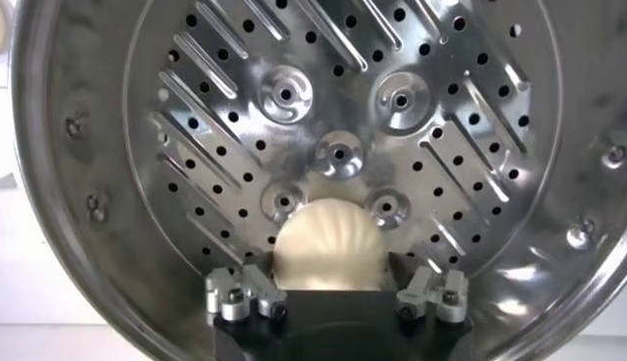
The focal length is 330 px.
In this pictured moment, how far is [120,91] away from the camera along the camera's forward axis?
19.7cm

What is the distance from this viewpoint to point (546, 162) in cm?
21.0

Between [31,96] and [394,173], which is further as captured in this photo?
[394,173]

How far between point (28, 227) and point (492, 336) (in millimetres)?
521

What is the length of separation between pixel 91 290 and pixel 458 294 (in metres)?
0.190

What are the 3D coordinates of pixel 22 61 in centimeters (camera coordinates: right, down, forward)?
(-11.8, -4.8, 13.2)

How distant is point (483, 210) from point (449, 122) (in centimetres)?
7.0

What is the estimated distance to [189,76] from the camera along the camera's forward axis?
0.668ft

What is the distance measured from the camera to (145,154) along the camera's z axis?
0.723ft

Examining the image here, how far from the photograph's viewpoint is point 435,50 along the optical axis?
0.631 feet

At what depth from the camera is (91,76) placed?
0.175 m

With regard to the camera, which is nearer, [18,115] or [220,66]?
[18,115]

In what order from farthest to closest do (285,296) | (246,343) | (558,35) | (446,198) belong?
(446,198), (558,35), (285,296), (246,343)

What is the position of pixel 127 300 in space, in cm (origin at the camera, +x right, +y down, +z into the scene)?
(-10.5, 6.7, 18.2)

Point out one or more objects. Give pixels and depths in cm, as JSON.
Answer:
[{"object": "shiny perforated basket", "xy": [462, 118], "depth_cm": 20.6}]

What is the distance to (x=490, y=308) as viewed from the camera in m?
0.206

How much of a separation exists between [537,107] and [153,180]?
0.851 ft

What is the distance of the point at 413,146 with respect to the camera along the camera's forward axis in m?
0.214
